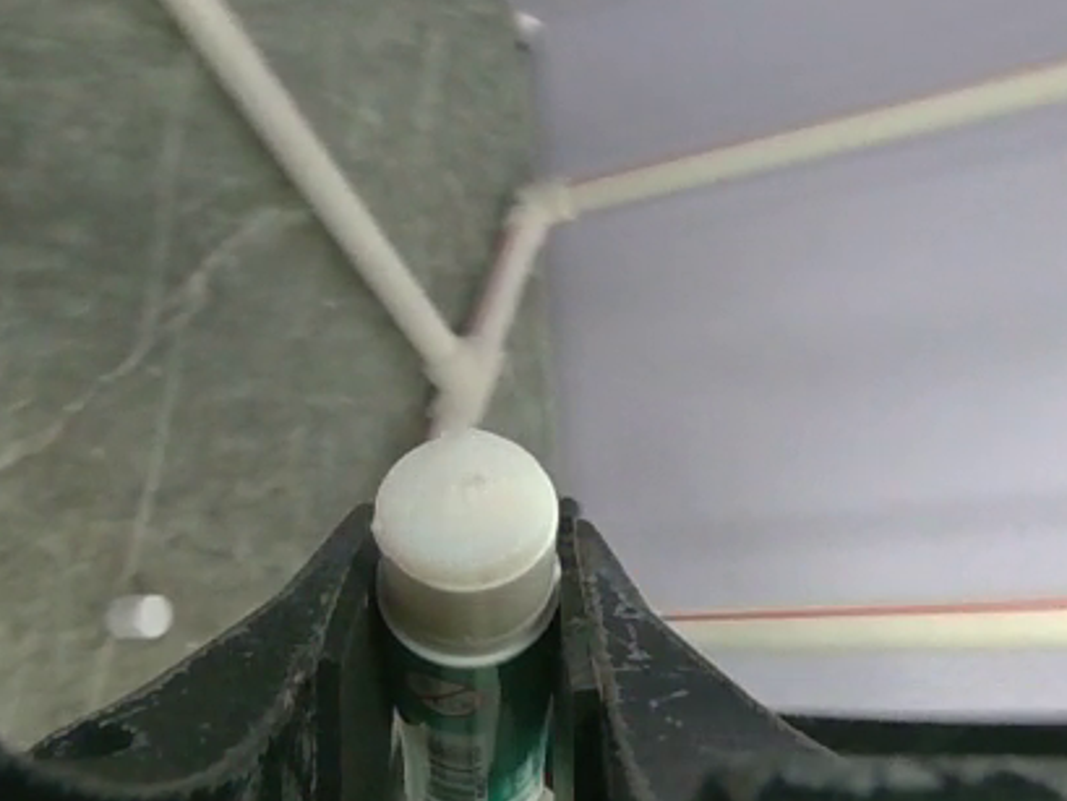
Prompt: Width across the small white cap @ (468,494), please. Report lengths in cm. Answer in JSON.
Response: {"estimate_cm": 1.7}

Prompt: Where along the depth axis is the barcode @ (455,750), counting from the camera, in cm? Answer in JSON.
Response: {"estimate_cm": 13.3}

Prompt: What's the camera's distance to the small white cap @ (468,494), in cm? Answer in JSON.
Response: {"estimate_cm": 10.9}

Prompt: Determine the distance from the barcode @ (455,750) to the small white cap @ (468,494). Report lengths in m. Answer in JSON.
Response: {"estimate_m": 0.040}

